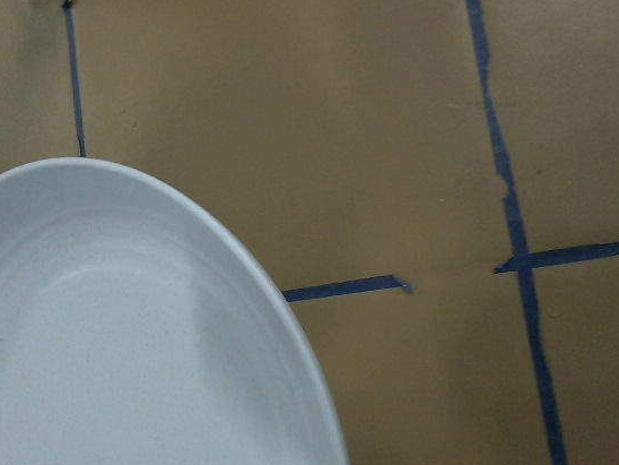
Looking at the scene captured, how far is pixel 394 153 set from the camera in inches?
15.53

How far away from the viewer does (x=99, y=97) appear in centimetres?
53.4

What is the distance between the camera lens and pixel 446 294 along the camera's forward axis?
14.65 inches

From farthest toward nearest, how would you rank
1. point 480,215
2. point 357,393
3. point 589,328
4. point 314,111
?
point 314,111, point 357,393, point 480,215, point 589,328

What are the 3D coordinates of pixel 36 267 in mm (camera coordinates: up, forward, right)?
(-14, 200, -105)

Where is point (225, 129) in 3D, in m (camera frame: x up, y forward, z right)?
(0.091, 0.464, -0.075)

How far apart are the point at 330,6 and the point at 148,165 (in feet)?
0.73

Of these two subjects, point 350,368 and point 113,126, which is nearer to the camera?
point 350,368

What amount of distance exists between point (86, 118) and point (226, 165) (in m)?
0.19

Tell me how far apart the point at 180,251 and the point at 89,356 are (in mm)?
57

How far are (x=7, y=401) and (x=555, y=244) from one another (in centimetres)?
32.0

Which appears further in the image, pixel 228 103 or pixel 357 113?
pixel 228 103

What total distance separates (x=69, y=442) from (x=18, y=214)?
88 millimetres

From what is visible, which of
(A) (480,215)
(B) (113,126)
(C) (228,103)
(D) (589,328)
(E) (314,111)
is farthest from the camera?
(B) (113,126)

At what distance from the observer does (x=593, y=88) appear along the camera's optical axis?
339 mm

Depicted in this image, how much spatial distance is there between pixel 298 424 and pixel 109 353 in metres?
0.08

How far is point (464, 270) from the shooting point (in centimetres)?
36.8

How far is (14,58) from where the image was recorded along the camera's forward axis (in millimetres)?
599

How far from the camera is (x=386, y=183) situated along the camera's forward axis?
396 mm

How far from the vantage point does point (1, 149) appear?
23.62 inches

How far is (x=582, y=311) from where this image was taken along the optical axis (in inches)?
13.19

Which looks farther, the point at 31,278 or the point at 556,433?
the point at 556,433

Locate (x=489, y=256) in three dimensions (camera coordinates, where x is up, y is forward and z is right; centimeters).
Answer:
(-1.6, 36.1, 12.4)
